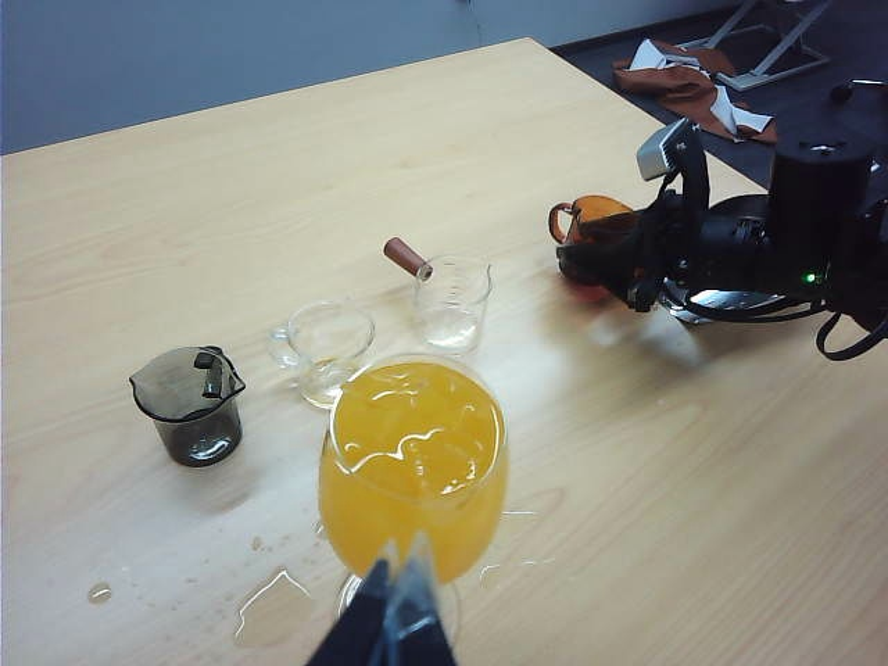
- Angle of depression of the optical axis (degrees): 48°
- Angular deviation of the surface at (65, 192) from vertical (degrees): 90°
